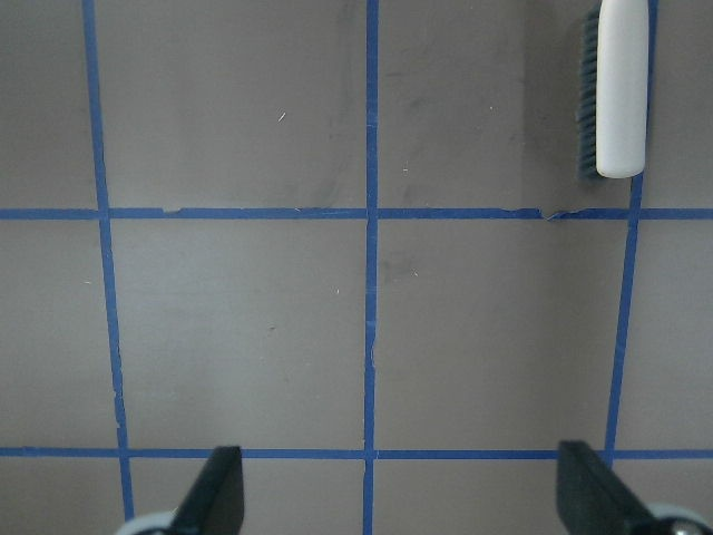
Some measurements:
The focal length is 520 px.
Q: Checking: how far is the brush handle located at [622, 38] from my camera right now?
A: approximately 38.0cm
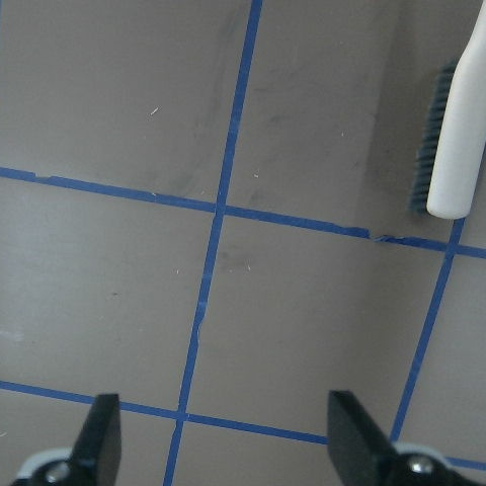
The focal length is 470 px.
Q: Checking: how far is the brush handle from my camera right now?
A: approximately 38.2cm
